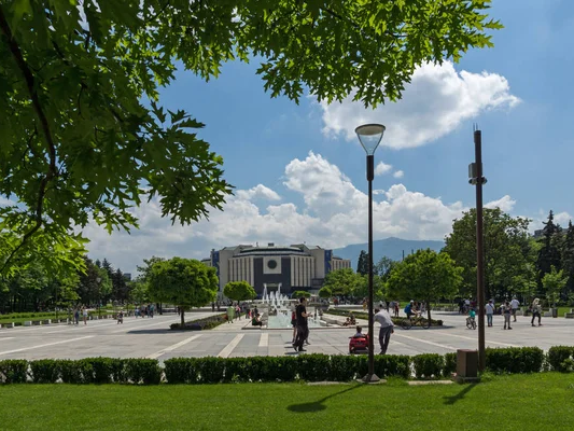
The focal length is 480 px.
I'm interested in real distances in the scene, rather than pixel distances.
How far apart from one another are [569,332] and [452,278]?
7.56m

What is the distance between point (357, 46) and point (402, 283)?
89.8ft

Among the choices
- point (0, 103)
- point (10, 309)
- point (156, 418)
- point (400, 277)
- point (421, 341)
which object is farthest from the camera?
point (10, 309)

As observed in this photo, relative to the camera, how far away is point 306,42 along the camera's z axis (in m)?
5.10

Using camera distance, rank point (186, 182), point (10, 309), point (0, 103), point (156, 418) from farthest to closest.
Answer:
point (10, 309), point (156, 418), point (186, 182), point (0, 103)

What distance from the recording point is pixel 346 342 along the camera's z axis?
2085 centimetres

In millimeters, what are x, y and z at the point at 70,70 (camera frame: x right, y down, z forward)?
(-1231, -823, 2699)

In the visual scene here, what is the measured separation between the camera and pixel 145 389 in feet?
31.7

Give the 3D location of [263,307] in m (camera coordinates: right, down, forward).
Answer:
(-3.71, 14.34, 74.74)

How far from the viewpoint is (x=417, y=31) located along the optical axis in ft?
16.7

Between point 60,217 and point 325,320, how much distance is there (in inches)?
1450

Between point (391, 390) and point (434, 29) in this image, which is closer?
point (434, 29)

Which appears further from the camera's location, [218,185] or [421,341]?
[421,341]

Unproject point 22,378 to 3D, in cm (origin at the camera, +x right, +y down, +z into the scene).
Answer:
(-608, 374, 1086)

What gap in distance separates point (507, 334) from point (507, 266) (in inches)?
1263

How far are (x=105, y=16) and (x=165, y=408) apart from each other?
6.84 m

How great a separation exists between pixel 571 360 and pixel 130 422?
9.96 m

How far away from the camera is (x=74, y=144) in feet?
9.38

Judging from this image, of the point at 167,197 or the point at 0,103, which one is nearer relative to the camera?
the point at 0,103

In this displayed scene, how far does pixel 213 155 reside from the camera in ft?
13.1

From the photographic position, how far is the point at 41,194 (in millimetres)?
3786

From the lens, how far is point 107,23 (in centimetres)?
252

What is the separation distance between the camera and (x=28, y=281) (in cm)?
791
